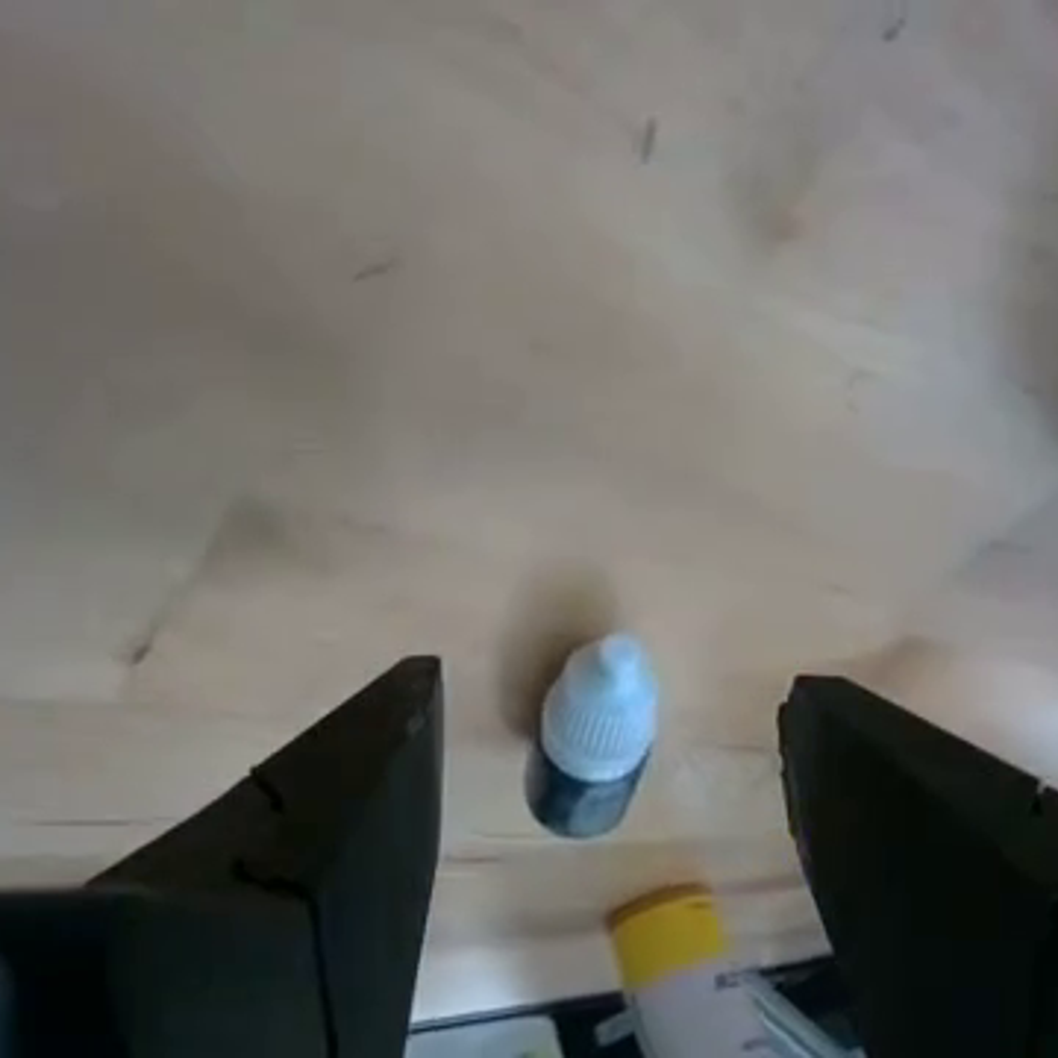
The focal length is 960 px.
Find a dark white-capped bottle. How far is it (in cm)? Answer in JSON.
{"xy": [592, 747], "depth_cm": 14.4}
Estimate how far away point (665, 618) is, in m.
0.151
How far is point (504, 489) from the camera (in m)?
0.115
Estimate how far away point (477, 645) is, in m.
0.142
